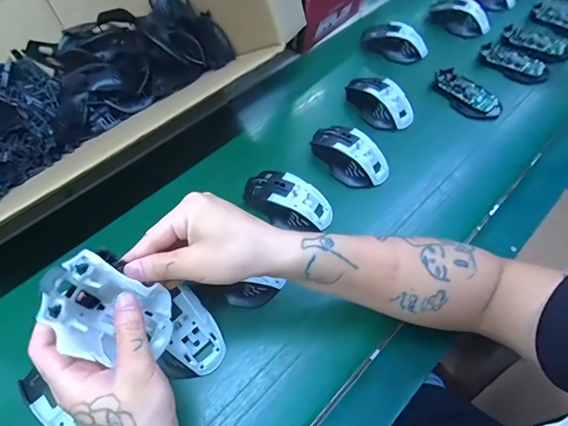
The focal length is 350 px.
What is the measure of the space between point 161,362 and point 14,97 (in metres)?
0.373

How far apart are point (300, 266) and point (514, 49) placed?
65.6 centimetres

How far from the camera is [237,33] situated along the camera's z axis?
505 millimetres

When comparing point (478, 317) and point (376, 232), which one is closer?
point (478, 317)

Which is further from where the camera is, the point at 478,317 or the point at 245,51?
the point at 245,51

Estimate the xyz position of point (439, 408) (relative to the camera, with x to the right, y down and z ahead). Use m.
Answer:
(0.191, 0.245, 0.430)

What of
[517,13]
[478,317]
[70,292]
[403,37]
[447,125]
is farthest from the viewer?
[517,13]

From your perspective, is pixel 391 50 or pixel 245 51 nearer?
pixel 245 51

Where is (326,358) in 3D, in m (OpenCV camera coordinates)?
(0.049, 0.172, 0.400)

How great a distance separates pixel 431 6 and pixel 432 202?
0.464 metres

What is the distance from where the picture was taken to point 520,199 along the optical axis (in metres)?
0.621

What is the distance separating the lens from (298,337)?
40.9 centimetres

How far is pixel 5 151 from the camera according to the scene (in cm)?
39.0

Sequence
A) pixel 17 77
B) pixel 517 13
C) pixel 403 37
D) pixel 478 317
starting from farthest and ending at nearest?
pixel 517 13 > pixel 403 37 > pixel 17 77 > pixel 478 317

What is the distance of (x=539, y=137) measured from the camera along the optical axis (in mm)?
614

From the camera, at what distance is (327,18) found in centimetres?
65.6

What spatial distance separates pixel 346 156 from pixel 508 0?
0.578 m

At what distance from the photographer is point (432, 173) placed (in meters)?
0.528

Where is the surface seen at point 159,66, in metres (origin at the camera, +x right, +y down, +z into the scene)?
(-0.187, -0.214, 0.530)

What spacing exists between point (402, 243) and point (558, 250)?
0.667 m

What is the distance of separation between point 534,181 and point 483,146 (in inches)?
4.48

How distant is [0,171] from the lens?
1.234 ft

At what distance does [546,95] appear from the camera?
67.5cm
